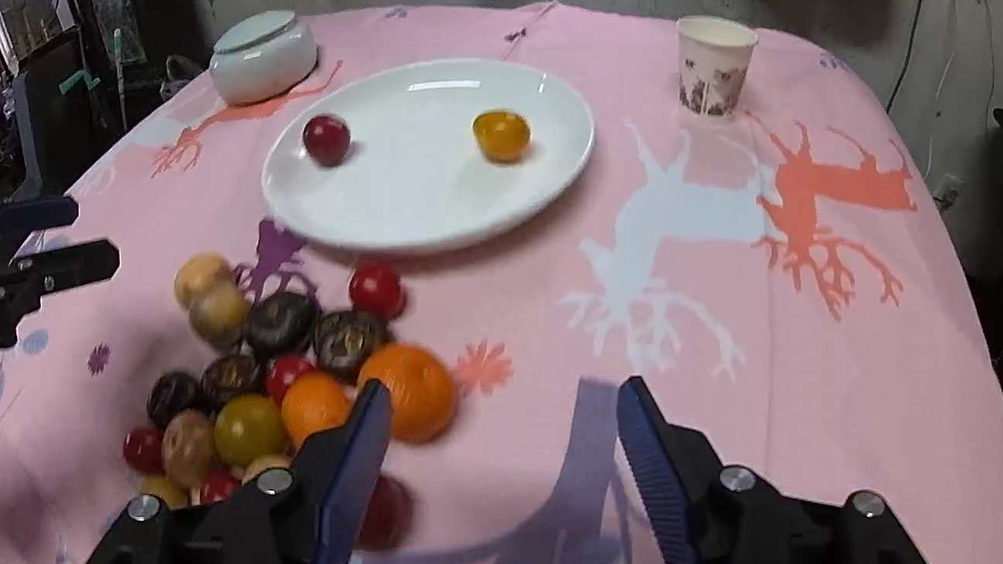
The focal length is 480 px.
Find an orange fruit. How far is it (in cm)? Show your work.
Pixel: (502, 134)
Opposite edges: (474, 137), (530, 137)
Size in the image = 530 - 474 = 56 px
Real size ≈ 4.1 cm
Depth = focal length · real size / size in the image = 480 · 4.1 / 56 = 35.1 cm
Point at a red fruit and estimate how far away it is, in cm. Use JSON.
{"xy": [325, 138], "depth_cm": 34.7}
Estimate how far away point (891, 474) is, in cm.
16.4
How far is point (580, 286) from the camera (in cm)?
27.7
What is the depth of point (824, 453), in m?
0.183
